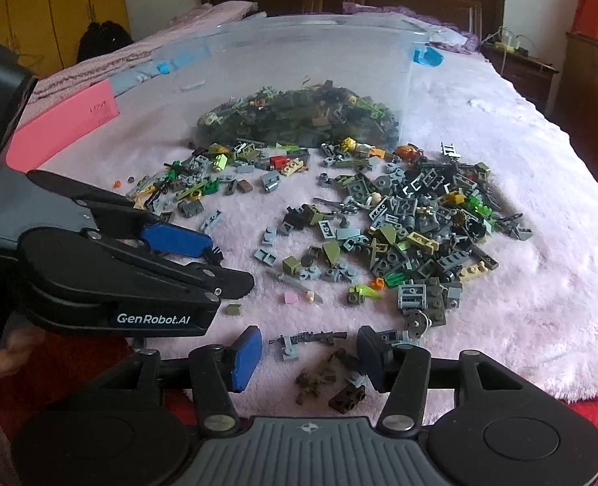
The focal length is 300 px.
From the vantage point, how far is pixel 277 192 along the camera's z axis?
25.6 centimetres

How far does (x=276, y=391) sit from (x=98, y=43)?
112.46 inches

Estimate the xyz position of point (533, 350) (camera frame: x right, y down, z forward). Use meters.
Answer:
(0.137, 0.061, 0.130)

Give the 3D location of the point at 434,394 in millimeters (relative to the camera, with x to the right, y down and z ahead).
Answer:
(66, 73, 124)

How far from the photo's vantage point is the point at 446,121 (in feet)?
1.22

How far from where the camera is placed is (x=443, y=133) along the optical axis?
339mm

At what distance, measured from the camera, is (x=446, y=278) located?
0.17 meters

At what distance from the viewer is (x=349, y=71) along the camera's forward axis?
246 millimetres

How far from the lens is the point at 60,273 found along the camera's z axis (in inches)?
2.91

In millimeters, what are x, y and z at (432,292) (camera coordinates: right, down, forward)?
(76, 27, 161)

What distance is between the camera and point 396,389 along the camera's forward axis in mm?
68

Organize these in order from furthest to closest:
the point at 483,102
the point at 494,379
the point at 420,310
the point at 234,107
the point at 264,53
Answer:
the point at 483,102 → the point at 234,107 → the point at 264,53 → the point at 420,310 → the point at 494,379

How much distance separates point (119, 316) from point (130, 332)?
1.0 cm

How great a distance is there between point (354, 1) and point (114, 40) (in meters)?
1.97

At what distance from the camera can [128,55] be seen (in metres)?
0.88

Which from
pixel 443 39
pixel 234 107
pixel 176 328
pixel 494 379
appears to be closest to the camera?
pixel 494 379

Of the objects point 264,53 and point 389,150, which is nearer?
point 264,53

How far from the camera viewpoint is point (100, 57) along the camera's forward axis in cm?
81.1

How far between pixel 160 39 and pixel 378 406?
1.50m

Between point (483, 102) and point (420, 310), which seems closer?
point (420, 310)

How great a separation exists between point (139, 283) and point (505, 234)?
0.24 meters

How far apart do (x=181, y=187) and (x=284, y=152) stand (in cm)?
10.9
